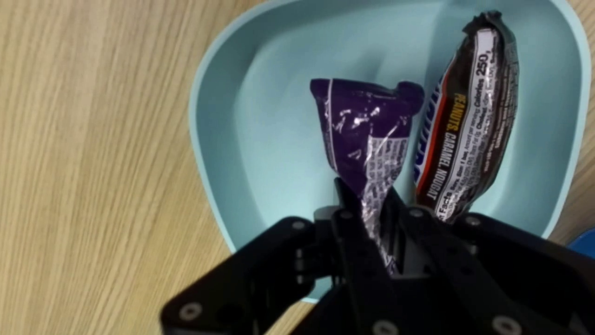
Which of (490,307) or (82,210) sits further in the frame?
(82,210)

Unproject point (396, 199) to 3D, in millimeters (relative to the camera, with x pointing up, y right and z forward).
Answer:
(-14, 41, 143)

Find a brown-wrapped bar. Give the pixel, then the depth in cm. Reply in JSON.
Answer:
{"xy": [469, 125], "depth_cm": 15.9}

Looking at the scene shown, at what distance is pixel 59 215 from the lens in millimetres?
248

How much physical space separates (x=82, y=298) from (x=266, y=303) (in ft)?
0.870

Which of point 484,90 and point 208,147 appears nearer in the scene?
point 484,90

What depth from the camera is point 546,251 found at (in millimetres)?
105

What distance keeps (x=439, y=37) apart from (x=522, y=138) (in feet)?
0.249

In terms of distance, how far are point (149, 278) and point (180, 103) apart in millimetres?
154

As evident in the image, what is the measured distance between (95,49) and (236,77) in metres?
0.081

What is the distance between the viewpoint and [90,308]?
0.971 feet

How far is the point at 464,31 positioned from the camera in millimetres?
153

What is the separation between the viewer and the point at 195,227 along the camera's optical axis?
0.245 m

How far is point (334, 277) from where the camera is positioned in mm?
118

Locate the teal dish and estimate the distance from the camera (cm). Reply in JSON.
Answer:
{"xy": [278, 139], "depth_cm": 20.7}

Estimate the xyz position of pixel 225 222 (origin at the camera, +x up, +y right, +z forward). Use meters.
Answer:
(-0.032, -0.043, 0.197)

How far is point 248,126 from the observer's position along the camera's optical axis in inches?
8.03

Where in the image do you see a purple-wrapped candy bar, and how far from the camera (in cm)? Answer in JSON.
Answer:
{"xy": [362, 125], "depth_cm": 13.5}

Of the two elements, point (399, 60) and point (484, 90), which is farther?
point (399, 60)

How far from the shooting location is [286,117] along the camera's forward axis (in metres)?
0.200
